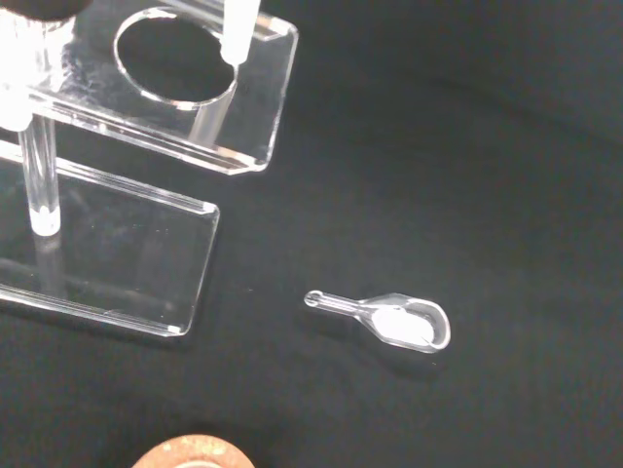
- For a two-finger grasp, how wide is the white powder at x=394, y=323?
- about 2.1 centimeters
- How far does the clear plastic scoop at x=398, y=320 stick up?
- about 2.1 centimeters
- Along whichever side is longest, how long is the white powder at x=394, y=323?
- about 4.9 centimeters
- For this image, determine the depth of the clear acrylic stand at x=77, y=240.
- about 37.8 centimeters
